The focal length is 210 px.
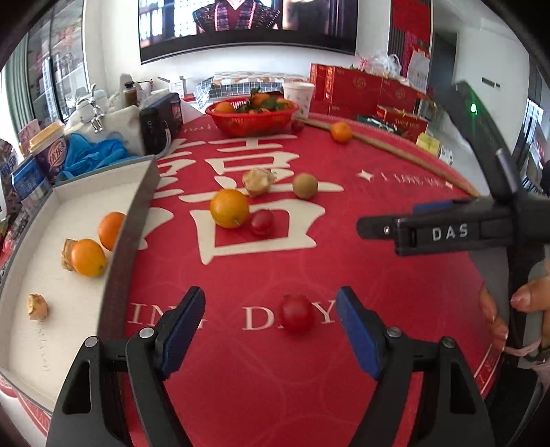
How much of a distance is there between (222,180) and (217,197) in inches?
3.08

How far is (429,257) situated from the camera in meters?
0.166

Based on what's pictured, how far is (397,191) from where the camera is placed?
24.1 centimetres

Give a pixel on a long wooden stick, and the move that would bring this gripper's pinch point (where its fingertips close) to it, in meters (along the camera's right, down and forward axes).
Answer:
[405, 153], offset (0.256, -0.188, 0.187)

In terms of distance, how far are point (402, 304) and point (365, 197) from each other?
13.3 centimetres

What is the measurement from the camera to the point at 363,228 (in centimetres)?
15.1

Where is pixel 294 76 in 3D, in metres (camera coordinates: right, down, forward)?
(0.206, -1.301, 1.365)

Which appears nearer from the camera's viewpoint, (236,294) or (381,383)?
(381,383)

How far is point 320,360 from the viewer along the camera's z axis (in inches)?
4.46

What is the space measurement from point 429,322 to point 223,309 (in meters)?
0.162

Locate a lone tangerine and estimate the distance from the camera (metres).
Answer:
(341,132), 0.314 metres

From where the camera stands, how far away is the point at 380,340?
64 millimetres

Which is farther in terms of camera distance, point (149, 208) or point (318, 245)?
point (149, 208)

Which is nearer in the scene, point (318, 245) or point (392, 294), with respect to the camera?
point (392, 294)

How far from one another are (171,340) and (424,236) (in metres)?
0.136

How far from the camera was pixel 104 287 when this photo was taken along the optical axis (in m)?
0.105

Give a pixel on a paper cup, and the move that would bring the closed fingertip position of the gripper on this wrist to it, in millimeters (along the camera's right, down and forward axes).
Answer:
(297,98), offset (60, -323, 247)

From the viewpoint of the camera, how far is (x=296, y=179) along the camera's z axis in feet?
0.684

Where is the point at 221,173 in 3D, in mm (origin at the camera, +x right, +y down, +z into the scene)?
(-61, -77, 254)

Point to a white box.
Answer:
(69, 220)

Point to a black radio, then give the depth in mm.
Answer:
(162, 119), 269 mm

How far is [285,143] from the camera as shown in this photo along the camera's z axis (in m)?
0.320

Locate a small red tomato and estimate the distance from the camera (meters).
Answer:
(296, 313), 0.119 meters
